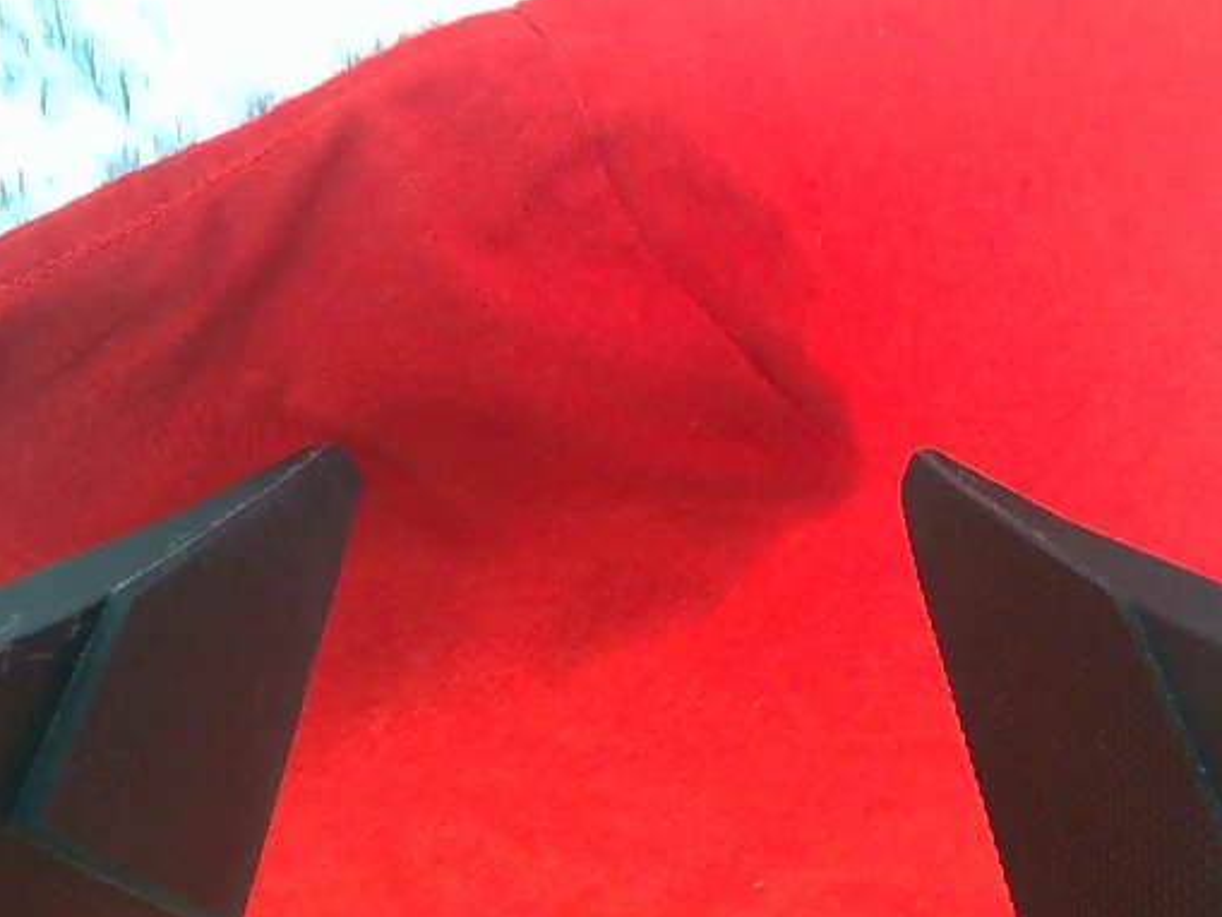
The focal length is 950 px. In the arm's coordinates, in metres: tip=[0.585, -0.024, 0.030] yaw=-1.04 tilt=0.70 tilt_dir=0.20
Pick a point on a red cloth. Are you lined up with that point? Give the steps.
Red cloth: at (997, 152)
Where the gripper would land if it went straight down: (606, 449)
Gap right in the image ≈ 0.072 m
Gap up in the image ≈ 0.049 m
Image right, in the arm's axes = (cos(yaw), sin(yaw)) = (cos(-1.04), sin(-1.04)) = (0.506, -0.862)
Image up, in the arm's axes = (-sin(yaw), cos(yaw)) = (0.862, 0.506)
Move = gap right × image right + gap up × image up = 0.072 × (0.506, -0.862) + 0.049 × (0.862, 0.506) = (0.079, -0.037) m
Target = tip + move = (0.585, -0.024) + (0.079, -0.037) = (0.664, -0.061) m
Distance to move = √(0.079² + (-0.037)²) = 0.087 m
Lined up (within 0.02 m)? 0.087 ≥ 0.02, so no
